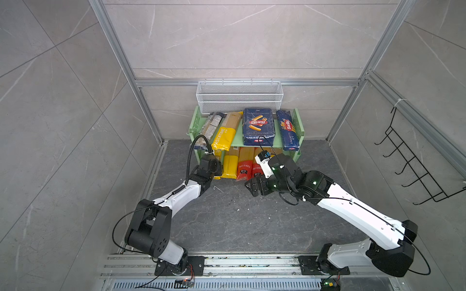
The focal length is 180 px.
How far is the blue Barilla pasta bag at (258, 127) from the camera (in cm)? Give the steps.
Edges: (242, 127), (274, 127)
True span ≈ 14.7 cm
Span in pixels = 274 − 242 = 32 px
Distance from the camera = focal length × true span ÷ span in pixels = 180 × 14.7 ÷ 32 = 82.7 cm
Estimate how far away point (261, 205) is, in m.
0.934
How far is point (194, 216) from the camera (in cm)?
89.2
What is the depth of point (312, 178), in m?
0.481
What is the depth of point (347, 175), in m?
1.101
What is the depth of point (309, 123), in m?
1.171
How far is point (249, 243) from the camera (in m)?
0.811
